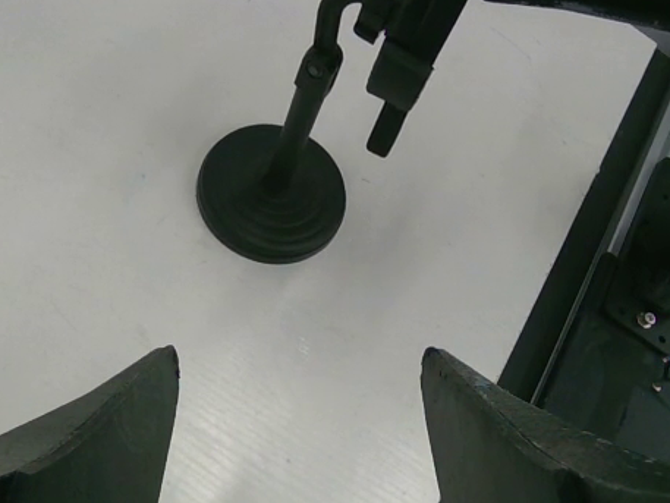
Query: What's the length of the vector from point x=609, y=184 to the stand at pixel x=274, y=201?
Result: Around 12.8 in, point to point.
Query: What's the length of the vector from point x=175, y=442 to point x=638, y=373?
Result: Around 14.3 in, point to point.
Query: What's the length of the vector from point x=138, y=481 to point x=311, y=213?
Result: Around 12.6 in, point to point.
